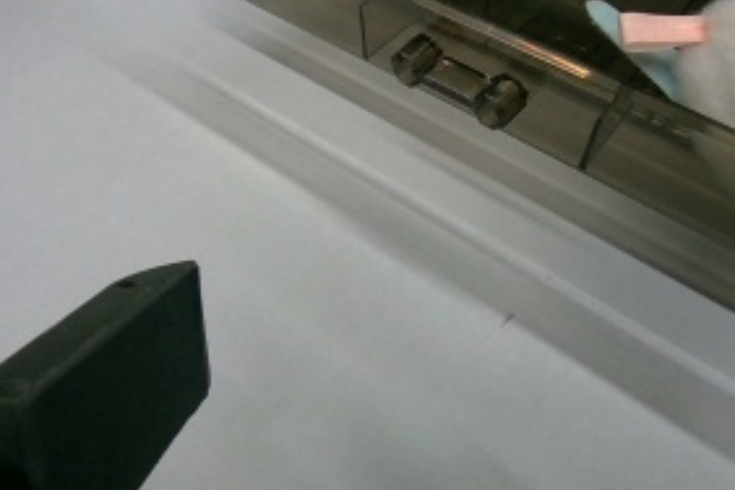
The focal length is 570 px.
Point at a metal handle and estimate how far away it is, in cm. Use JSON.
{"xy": [488, 95], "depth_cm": 13.5}
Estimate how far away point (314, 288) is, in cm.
15.7
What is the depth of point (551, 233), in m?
0.174
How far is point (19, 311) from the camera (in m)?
0.147
